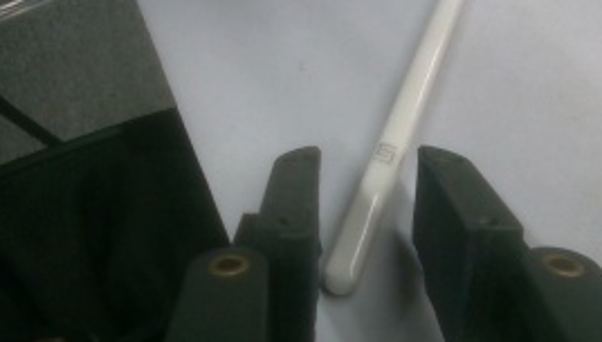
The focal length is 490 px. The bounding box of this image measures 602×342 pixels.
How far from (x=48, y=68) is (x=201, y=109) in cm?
99.4

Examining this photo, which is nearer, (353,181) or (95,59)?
(353,181)

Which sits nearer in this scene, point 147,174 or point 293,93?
point 293,93

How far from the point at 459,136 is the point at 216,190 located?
2.42 inches

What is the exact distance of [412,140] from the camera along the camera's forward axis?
0.391ft

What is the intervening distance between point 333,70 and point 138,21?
98.6cm

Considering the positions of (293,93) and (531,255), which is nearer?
(531,255)

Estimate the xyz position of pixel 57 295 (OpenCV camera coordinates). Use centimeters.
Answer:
(-8.0, 4.1, 16.7)

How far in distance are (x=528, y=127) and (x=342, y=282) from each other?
0.199 feet

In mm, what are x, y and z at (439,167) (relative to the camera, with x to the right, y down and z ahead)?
(25, -1, 86)

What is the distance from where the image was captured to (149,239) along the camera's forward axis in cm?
18.2

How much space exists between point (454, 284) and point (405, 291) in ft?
0.112

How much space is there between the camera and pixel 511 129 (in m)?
0.119

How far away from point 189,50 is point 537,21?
0.100m

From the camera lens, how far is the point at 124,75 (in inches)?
37.76

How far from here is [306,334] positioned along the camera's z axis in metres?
0.075

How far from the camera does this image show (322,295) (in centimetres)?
10.8

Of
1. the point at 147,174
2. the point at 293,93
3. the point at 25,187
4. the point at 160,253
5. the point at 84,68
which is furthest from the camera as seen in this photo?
the point at 84,68

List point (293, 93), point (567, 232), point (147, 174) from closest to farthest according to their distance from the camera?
1. point (567, 232)
2. point (293, 93)
3. point (147, 174)

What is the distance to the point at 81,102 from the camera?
944mm

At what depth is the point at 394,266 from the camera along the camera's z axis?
0.109 metres

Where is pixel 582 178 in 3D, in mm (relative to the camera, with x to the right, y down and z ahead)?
(67, 2, 112)

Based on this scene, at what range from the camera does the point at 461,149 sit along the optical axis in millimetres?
118
